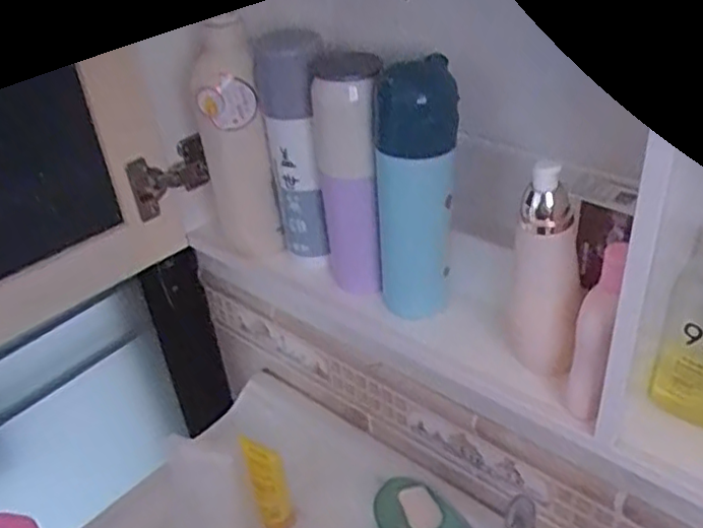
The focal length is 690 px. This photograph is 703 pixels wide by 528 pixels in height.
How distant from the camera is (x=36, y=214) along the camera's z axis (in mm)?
526

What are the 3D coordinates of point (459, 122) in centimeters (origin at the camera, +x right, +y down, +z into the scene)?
(7.4, -9.7, 47.5)

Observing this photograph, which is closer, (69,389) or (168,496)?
(168,496)

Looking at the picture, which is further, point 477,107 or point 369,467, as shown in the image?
point 369,467

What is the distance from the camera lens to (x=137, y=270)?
669 millimetres

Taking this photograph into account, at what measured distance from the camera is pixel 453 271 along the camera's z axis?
1.781 feet

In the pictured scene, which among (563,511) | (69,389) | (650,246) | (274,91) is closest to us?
(650,246)

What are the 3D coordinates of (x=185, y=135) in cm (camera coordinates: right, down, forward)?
(-14.9, -11.5, 62.1)

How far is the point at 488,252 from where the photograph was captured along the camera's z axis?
53.8 centimetres

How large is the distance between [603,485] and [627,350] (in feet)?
0.89

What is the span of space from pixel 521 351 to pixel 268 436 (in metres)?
0.49

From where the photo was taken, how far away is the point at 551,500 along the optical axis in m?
0.67

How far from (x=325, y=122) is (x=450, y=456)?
0.41 metres

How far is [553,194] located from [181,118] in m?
0.34

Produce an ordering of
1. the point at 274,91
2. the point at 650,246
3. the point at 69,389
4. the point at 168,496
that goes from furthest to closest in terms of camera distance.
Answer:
the point at 69,389 > the point at 168,496 > the point at 274,91 > the point at 650,246

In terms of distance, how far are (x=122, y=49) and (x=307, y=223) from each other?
0.20 metres

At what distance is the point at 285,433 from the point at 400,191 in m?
0.49

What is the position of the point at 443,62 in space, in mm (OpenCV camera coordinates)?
(62, -136, 467)

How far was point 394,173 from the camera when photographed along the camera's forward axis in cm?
49.5

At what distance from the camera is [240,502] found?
29.39 inches

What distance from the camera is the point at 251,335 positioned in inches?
35.23

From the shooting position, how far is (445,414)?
2.316 feet

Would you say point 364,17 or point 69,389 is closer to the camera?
point 364,17
